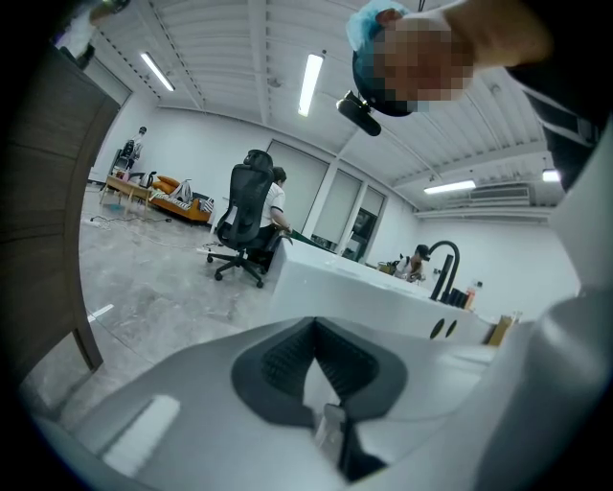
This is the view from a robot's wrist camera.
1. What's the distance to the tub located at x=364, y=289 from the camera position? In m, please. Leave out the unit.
0.305
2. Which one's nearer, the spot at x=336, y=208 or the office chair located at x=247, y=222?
office chair located at x=247, y=222
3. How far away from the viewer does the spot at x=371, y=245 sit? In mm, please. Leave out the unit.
3612
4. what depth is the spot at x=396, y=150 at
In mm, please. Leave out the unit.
2279
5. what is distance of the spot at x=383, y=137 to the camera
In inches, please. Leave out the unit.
83.7
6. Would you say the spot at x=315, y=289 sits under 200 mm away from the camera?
No
